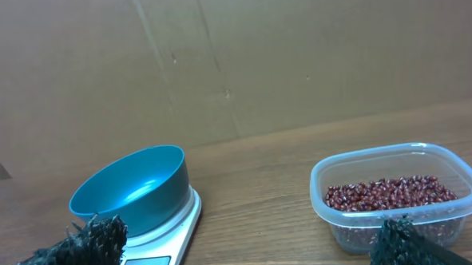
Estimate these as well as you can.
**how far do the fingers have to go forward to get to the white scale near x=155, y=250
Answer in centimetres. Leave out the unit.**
17.6

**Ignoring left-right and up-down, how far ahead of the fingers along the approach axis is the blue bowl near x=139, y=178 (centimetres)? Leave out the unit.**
30.9

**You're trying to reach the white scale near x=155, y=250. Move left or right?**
left

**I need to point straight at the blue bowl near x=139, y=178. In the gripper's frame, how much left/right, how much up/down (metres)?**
left: 0.202, down: 0.181

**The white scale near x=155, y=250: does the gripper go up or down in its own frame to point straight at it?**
down

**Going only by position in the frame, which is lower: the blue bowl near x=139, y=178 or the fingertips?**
the fingertips

